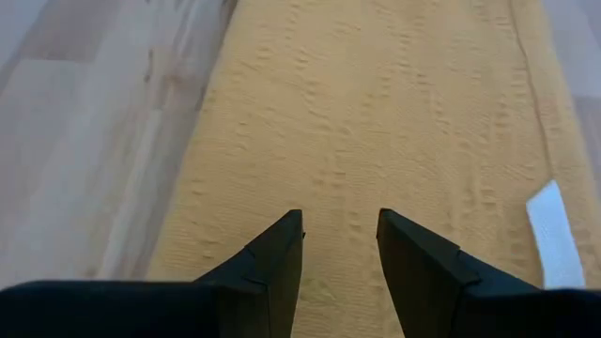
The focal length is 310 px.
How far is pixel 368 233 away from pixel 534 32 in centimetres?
18.3

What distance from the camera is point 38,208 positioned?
0.144 meters

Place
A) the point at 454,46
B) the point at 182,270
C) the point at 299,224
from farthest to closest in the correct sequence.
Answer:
1. the point at 454,46
2. the point at 182,270
3. the point at 299,224

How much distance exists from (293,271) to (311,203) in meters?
0.064

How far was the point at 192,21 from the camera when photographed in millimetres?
200

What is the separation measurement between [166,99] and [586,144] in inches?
9.21

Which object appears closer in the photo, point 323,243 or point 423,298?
point 423,298

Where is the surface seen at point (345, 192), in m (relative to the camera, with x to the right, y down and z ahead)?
(0.021, 0.010, 0.151)

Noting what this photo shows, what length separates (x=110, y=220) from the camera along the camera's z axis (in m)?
0.142

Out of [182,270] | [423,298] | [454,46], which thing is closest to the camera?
[423,298]

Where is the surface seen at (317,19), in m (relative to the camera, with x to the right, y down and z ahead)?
(0.010, -0.102, 0.202)

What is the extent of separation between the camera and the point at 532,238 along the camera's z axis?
0.467 ft

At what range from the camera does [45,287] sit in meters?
0.036

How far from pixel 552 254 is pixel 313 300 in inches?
4.44

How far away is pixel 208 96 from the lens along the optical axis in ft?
0.570

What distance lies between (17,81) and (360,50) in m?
0.204

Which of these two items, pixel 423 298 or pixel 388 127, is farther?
pixel 388 127

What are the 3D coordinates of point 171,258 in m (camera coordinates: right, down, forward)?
(-0.059, 0.039, 0.135)

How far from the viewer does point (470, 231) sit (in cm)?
14.3

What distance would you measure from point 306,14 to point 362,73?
0.201ft

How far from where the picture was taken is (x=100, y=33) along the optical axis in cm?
19.3

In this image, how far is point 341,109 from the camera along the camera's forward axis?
17.2 centimetres

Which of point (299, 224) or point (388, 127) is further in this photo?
point (388, 127)
